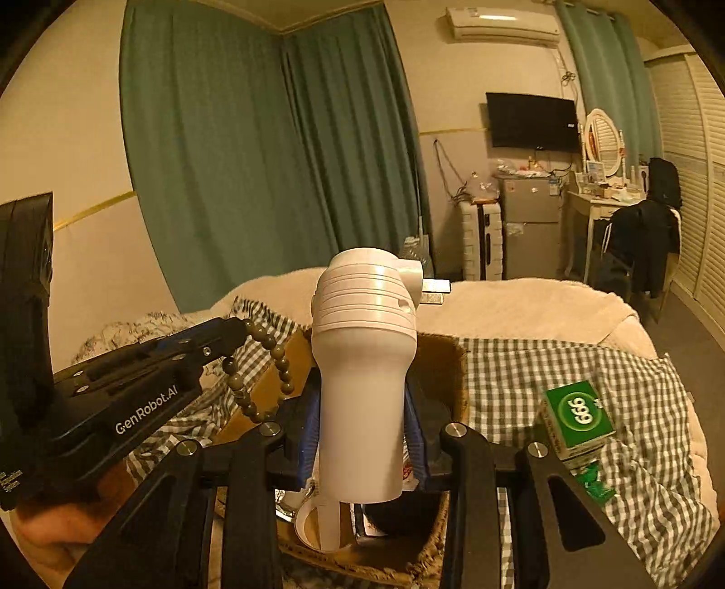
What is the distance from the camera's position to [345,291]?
3.84 inches

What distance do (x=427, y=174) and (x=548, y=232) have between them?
0.995 meters

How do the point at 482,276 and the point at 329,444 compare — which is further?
the point at 482,276

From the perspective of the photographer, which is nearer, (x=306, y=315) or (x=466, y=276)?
(x=306, y=315)

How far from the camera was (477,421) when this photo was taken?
359 millimetres

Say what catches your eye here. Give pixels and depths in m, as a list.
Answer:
- white hair dryer (363,363): 0.090 m
- beads (268,376): 0.319 m
- checked bedsheet (567,376): 0.342 m

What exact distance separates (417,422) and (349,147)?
232.7 centimetres

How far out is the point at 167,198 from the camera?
91.7cm

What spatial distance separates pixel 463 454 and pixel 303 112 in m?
2.494

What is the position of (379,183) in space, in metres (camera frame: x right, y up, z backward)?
(0.145, 0.969, -2.106)

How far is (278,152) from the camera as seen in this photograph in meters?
1.756

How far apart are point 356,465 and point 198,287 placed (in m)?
1.277

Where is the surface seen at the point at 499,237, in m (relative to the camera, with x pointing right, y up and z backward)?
(0.885, 0.430, -1.620)

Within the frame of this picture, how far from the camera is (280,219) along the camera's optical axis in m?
1.820

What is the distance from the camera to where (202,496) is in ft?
0.168

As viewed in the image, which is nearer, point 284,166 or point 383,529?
point 383,529

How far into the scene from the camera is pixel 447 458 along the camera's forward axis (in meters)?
0.067

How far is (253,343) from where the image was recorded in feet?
1.749
